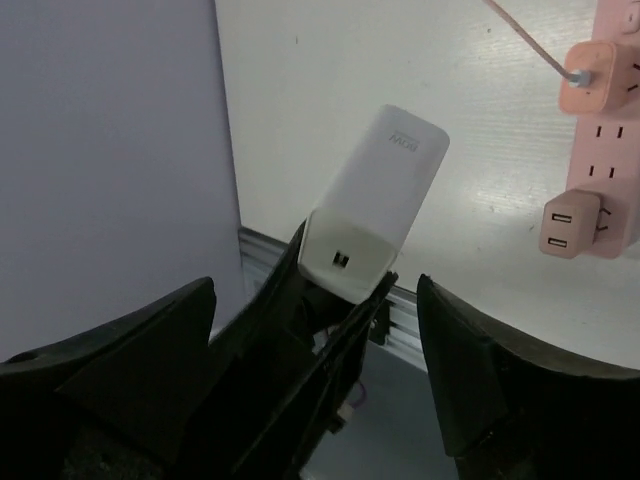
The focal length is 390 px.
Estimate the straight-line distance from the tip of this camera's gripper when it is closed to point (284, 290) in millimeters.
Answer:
15

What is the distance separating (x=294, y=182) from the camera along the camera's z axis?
24.41 inches

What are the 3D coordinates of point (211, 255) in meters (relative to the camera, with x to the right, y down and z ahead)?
(-0.228, 0.034, 0.771)

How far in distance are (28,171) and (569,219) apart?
2.160ft

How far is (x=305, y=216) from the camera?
2.026 feet

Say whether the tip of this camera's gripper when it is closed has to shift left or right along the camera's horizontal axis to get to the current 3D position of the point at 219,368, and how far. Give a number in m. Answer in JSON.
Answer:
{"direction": "left", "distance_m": 0.038}

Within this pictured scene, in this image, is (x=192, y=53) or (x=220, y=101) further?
(x=220, y=101)

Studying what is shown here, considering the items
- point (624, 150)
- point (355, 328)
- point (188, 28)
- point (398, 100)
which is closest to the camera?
point (355, 328)

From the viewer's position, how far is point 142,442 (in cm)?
9.3

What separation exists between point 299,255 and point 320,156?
42.7 cm

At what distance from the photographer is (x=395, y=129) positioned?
5.64 inches

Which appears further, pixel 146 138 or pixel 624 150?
pixel 146 138

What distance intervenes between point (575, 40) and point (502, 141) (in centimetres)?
9.2

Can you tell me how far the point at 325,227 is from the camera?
0.133m

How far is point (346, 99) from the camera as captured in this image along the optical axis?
1.613 feet

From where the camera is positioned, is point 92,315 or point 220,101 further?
point 220,101

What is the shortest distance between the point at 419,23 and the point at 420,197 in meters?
0.330

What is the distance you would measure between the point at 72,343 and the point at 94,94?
630 mm

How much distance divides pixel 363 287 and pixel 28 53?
0.629 meters

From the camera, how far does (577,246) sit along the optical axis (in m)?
0.269

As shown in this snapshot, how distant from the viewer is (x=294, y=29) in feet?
1.742

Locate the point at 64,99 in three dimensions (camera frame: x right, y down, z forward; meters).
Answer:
(-0.381, -0.201, 0.564)

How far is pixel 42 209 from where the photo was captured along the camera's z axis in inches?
22.42

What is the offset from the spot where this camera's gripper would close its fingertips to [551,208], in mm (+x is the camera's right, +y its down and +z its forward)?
(161, -39, 123)

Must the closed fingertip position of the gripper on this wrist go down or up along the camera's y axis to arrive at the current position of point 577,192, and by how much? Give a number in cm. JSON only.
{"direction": "up", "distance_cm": 5.2}

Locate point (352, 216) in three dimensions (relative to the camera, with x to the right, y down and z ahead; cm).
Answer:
(0.8, -0.7, 12.8)

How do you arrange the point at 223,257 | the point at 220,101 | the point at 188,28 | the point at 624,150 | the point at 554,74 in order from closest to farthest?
the point at 624,150 < the point at 554,74 < the point at 188,28 < the point at 220,101 < the point at 223,257
